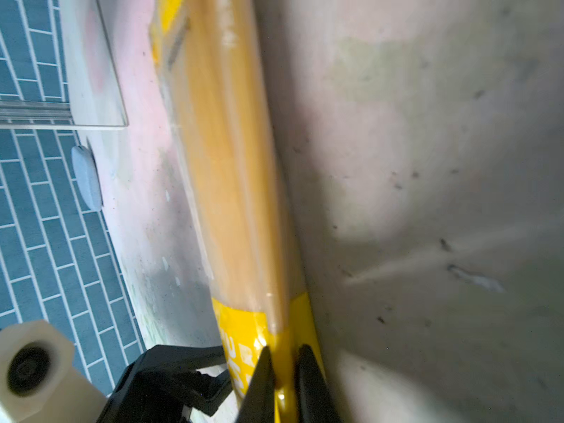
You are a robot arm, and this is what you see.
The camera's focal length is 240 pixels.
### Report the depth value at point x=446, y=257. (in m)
It's 0.065m away.

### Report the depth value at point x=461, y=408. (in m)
It's 0.069m away.

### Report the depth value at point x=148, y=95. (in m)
It's 0.206m away.

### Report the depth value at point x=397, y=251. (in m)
It's 0.074m away.

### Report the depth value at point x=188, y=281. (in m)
It's 0.234m away.

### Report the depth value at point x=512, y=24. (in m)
It's 0.049m away.

